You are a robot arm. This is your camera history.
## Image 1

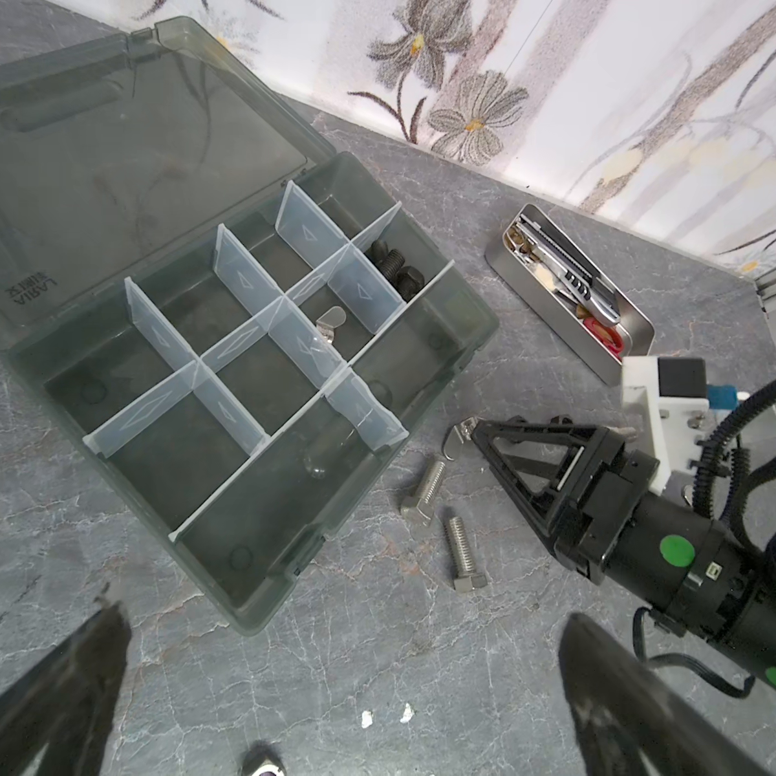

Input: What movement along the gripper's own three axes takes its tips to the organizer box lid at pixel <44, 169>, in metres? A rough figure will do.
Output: 0.22 meters to the left / 0.08 meters up / 0.30 meters forward.
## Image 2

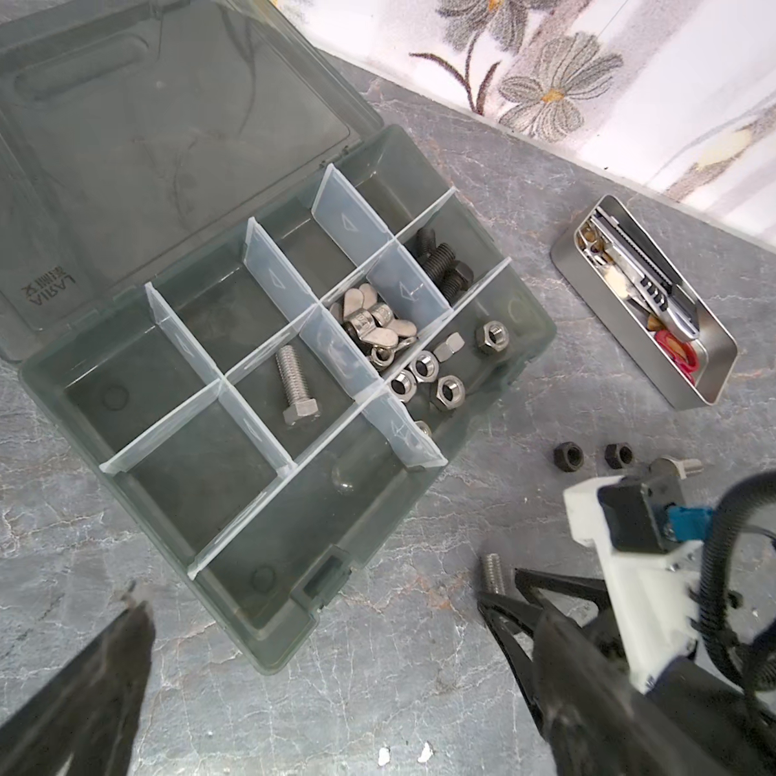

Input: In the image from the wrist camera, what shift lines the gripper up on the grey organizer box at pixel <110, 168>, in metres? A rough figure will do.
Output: 0.16 meters to the left / 0.08 meters up.
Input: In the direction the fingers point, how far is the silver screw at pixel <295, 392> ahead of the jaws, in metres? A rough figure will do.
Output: 0.20 meters.
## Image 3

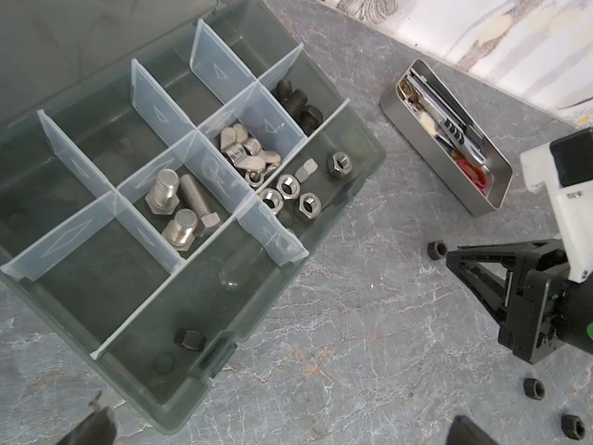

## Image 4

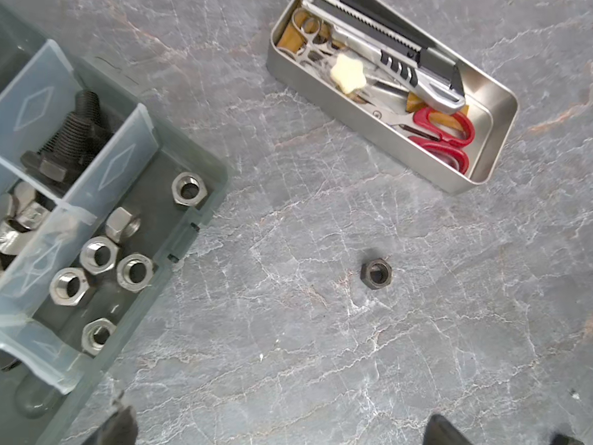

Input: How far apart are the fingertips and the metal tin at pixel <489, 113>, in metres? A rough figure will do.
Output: 0.31 meters.
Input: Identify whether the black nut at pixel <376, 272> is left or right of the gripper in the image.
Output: Right.
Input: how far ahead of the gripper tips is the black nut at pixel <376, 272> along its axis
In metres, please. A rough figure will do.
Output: 0.16 meters.
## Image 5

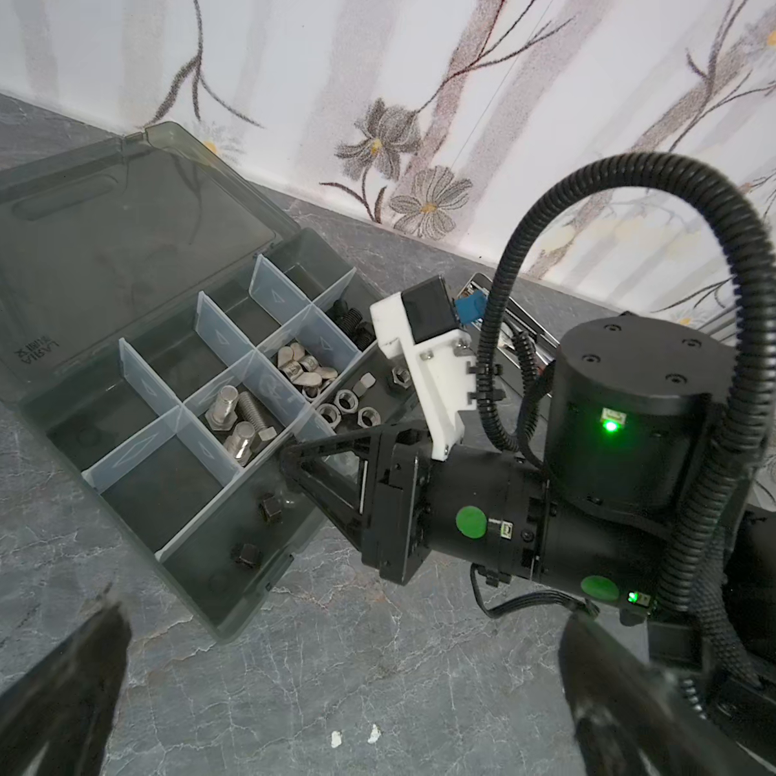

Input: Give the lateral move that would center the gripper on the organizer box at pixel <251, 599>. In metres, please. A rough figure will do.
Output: 0.06 meters to the left.
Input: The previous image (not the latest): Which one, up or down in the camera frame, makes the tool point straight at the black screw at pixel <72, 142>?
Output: Up.
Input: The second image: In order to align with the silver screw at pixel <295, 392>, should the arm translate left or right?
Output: Left.
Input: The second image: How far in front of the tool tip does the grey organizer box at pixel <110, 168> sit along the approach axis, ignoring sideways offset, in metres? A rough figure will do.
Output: 0.27 meters.
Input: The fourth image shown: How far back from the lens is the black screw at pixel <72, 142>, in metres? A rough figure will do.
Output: 0.21 meters.
